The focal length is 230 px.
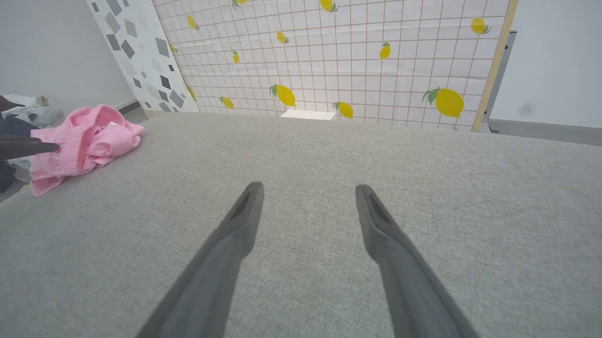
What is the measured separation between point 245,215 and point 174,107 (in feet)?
4.893

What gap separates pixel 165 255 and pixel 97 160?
25.7cm

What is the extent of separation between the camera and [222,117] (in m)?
0.456

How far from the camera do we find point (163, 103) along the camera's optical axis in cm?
138.7

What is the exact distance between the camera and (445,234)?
177mm

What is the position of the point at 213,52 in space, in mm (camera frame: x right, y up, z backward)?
(-378, 497, -996)

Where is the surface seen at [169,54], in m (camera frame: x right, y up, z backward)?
(-0.637, 0.549, -1.111)

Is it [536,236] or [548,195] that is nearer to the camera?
[536,236]

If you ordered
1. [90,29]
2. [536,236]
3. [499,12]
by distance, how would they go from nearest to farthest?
1. [536,236]
2. [499,12]
3. [90,29]

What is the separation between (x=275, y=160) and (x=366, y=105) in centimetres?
64.8

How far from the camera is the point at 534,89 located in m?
0.730

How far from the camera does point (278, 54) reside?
873 millimetres

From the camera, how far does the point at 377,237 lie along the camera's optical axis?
3.23 inches

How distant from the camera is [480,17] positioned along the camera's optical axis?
0.569 metres

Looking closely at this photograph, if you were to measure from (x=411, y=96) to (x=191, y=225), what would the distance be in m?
0.763

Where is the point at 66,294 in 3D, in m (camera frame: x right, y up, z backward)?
(-0.201, -0.109, -0.188)

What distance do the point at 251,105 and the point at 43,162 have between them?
0.831 m

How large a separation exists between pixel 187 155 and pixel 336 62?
0.642 meters

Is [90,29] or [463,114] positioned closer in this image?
[463,114]

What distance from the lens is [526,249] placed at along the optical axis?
0.158 metres

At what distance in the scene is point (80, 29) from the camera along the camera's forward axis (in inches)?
56.96

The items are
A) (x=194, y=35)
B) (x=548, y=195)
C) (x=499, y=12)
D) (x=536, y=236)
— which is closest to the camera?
(x=536, y=236)

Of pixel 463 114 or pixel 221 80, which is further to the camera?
pixel 221 80
